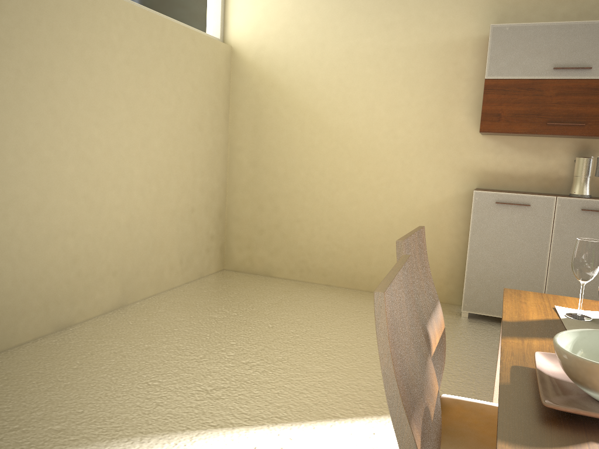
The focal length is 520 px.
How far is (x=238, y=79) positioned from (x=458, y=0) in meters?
2.09

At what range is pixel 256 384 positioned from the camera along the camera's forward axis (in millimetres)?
2745

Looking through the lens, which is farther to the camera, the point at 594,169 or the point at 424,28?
the point at 424,28

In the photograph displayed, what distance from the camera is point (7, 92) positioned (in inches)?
112

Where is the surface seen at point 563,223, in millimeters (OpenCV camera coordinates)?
(1925, -6, 3780)

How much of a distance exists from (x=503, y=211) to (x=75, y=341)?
10.3 ft

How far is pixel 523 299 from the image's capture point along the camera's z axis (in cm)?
172

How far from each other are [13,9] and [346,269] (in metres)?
3.23

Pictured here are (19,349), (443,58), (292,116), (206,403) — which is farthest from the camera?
(292,116)

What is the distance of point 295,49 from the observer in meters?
4.76

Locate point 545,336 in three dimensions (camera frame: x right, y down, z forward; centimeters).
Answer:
(64, 29, 136)

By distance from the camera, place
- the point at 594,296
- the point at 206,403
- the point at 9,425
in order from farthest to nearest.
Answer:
the point at 594,296 → the point at 206,403 → the point at 9,425

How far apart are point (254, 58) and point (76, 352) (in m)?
3.12

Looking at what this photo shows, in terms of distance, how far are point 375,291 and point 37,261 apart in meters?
2.87

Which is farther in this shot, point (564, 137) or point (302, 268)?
point (302, 268)

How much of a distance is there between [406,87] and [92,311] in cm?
306

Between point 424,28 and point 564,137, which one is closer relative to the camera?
point 564,137

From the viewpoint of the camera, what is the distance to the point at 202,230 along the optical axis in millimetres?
4842

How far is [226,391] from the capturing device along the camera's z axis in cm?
265

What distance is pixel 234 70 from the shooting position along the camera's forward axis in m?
5.02

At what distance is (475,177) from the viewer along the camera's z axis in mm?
4298

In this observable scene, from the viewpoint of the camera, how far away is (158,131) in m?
4.09

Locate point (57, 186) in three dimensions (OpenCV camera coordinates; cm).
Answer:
(-150, -24, 323)
